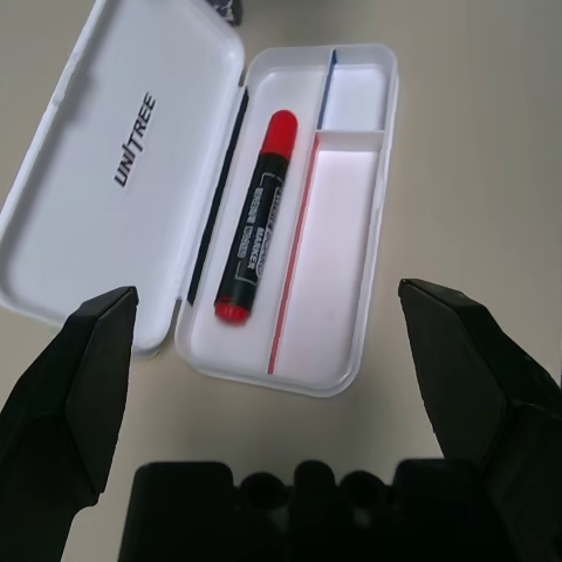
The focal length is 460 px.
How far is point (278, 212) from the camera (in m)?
0.240
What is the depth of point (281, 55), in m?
0.276
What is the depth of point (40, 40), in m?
0.350
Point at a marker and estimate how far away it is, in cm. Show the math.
Location: (242, 272)
Edges: (241, 212), (274, 221)
Span in the image = √((274 - 241)² + (221 - 212)²) = 34 px
Actual span ≈ 1.7 cm
Depth = focal length · actual span / span in the image = 460 · 1.7 / 34 = 23.0 cm
